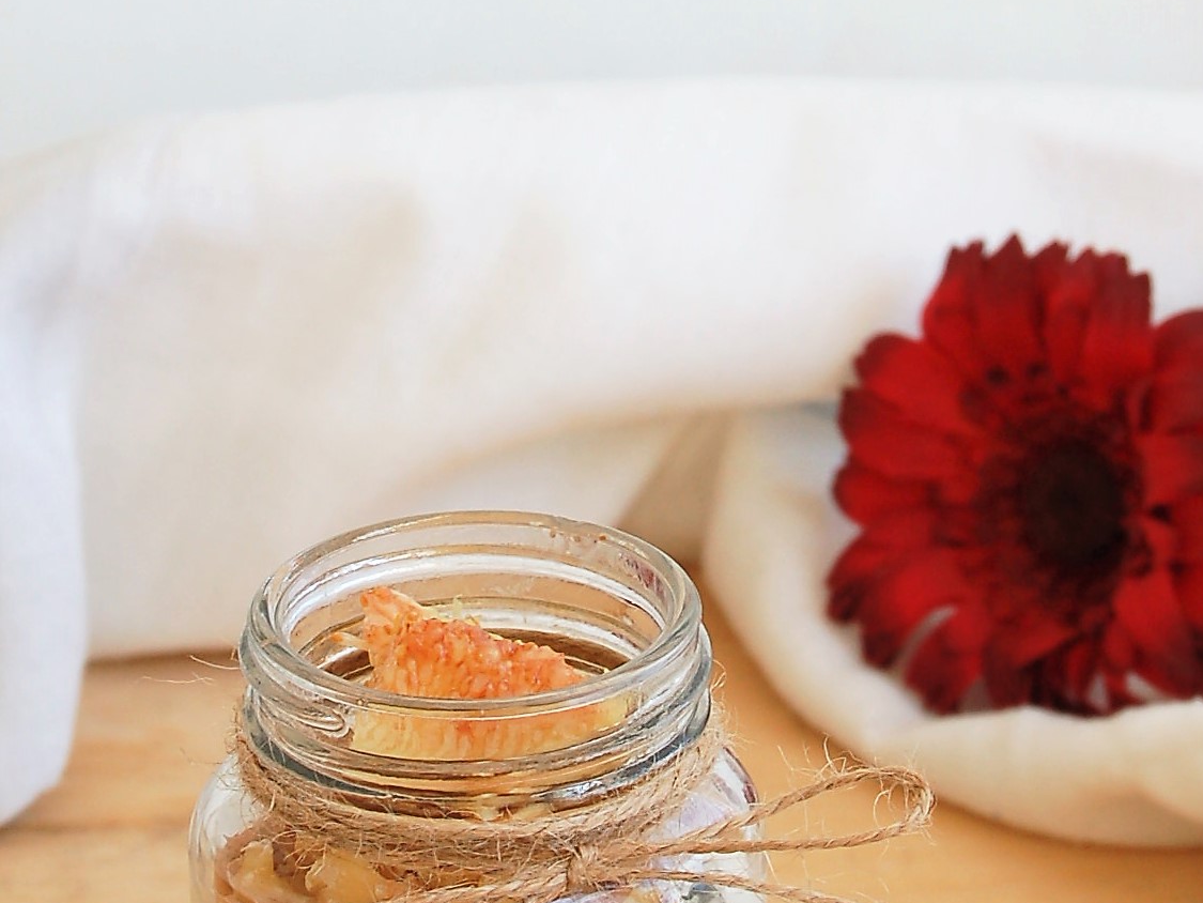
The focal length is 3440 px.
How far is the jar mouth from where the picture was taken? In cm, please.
50.8 centimeters

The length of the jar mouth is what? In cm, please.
6.6 centimeters

